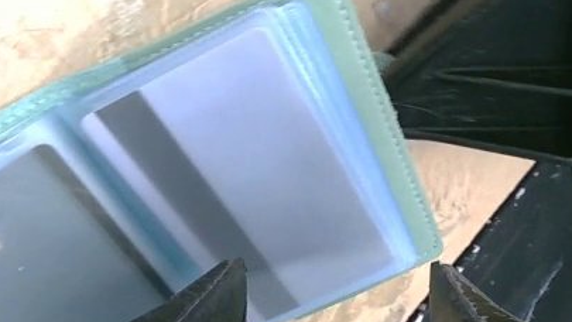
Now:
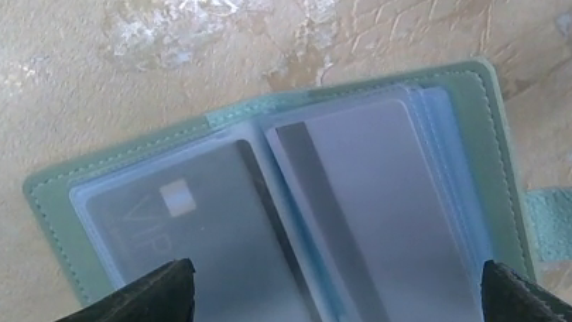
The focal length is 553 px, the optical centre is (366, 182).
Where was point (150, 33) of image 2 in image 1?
out of view
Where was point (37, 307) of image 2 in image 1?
out of view
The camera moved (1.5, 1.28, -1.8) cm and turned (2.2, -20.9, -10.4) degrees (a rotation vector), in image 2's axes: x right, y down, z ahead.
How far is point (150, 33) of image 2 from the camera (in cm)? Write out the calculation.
Same point in image 1: out of view, so can't triangulate
Estimated depth ≈ 16.9 cm
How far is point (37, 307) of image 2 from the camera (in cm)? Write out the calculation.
Same point in image 1: out of view, so can't triangulate
Estimated depth ≈ 17.6 cm
